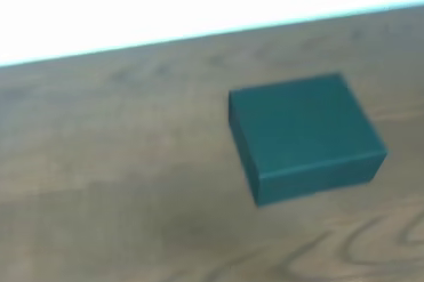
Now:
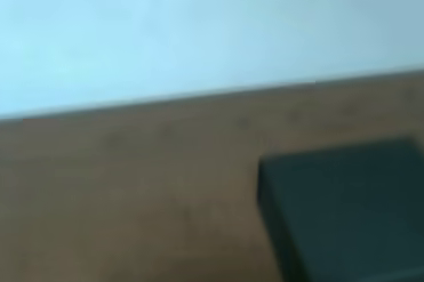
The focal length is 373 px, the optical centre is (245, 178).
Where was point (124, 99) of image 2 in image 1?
[122, 42]
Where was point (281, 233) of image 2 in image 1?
[242, 142]
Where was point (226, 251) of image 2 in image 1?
[207, 157]
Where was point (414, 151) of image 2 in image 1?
[340, 84]
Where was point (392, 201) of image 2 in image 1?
[317, 119]
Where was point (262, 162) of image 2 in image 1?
[230, 93]
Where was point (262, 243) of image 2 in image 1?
[231, 151]
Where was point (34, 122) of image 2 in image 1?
[53, 63]
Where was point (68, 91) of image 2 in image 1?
[76, 36]
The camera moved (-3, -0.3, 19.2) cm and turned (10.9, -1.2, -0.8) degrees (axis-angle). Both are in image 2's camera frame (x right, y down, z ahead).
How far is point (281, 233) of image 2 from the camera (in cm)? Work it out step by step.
In image 1: (242, 142)
Lens distortion: small
With the camera's turn undone = (242, 142) rotated by (-10.9, 1.2, 0.8) degrees = (250, 213)
Disparity in x = 250 - 281 = -31 px
Pixels from centre = 250 - 245 = 5 px
Depth = (focal length × move right - pixels from centre × move ahead) / disparity = (373 × (-3) - 5 × 19.2) / (-31) = (-1119 - 96) / (-31) = -1215 / (-31) = 39.2 cm
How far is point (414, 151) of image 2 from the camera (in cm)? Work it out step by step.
In image 1: (340, 84)
Lens distortion: small
With the camera's turn undone = (340, 84) rotated by (-10.9, 1.2, 0.8) degrees = (346, 158)
Disparity in x = 346 - 414 = -68 px
Pixels from centre = 346 - 245 = 101 px
Depth = (focal length × move right - pixels from centre × move ahead) / disparity = (373 × (-3) - 101 × 19.2) / (-68) = (-1119 - 1939.2) / (-68) = -3058.2 / (-68) = 45.0 cm
